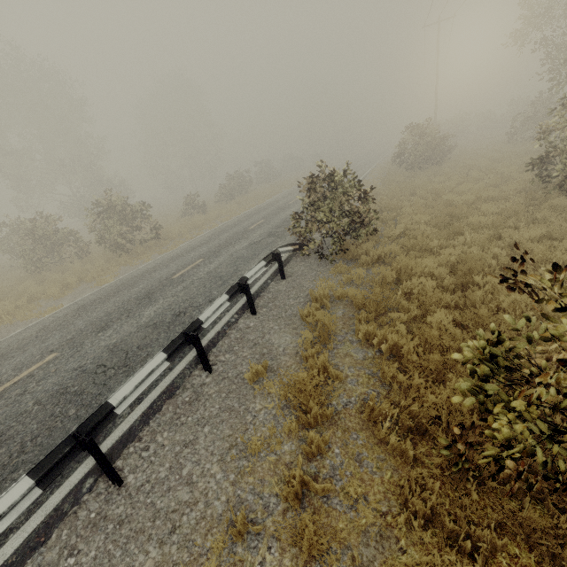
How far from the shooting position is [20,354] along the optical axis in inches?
278

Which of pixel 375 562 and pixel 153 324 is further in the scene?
pixel 153 324

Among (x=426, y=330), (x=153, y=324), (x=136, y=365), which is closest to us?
(x=426, y=330)

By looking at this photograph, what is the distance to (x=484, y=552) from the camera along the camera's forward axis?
2367 millimetres

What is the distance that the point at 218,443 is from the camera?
389cm

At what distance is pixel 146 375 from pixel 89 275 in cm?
1160

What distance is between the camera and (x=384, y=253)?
834cm

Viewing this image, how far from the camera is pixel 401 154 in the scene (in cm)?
2080

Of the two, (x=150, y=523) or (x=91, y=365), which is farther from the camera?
(x=91, y=365)

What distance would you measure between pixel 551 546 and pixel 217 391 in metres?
4.15

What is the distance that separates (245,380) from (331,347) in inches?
64.2

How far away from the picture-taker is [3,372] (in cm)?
641

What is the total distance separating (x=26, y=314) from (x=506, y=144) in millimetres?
32994

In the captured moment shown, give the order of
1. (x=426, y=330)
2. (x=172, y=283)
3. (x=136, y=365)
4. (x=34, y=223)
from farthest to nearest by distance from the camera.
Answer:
(x=34, y=223) > (x=172, y=283) > (x=136, y=365) > (x=426, y=330)

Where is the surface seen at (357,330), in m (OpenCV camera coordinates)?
(1.37, 0.86, 5.25)

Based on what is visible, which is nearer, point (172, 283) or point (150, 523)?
point (150, 523)

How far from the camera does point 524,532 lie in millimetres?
2496

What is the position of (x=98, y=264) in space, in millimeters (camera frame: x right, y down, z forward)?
(-9687, -999, 14867)
